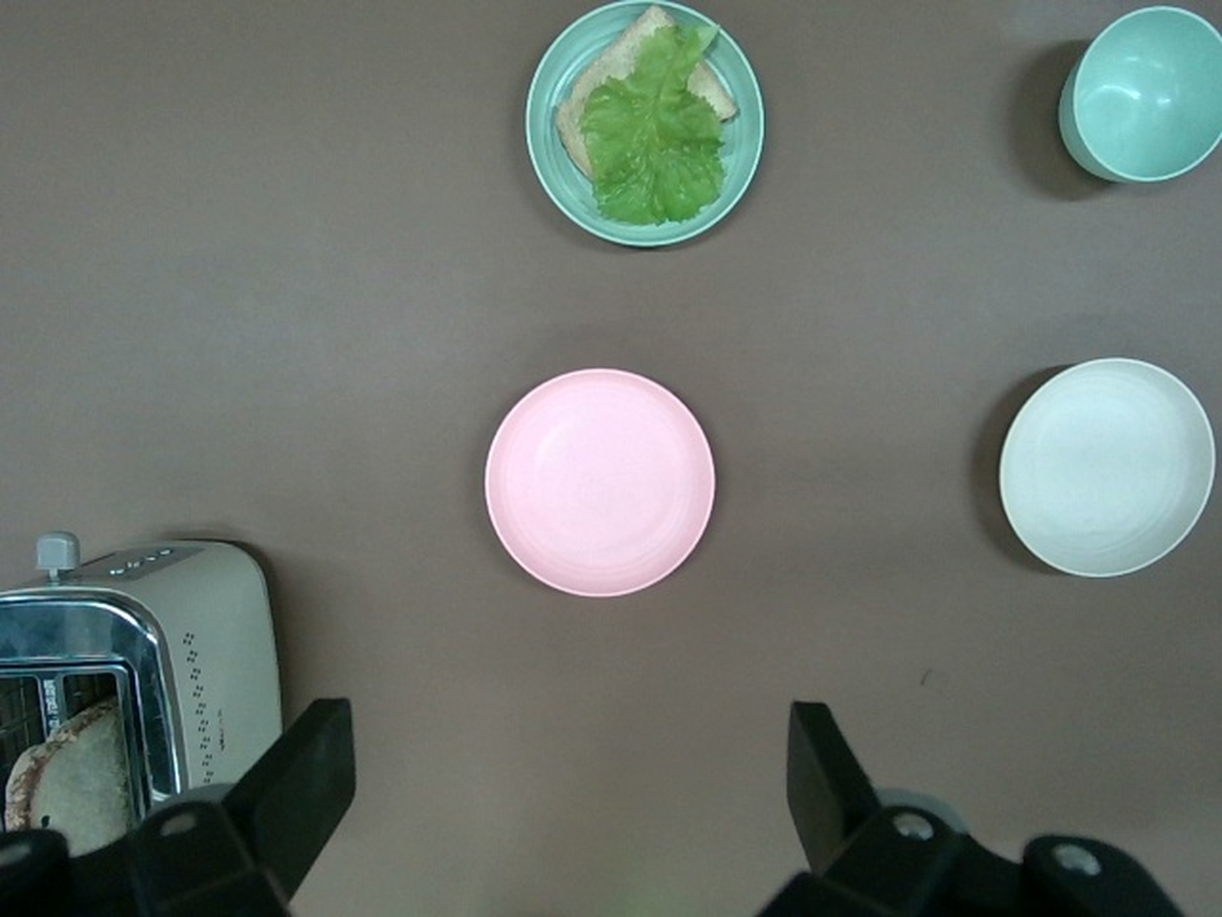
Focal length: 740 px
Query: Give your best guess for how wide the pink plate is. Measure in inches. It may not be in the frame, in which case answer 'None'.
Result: The width of the pink plate is 7.8 inches.
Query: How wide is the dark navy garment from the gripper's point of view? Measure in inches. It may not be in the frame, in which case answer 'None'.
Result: None
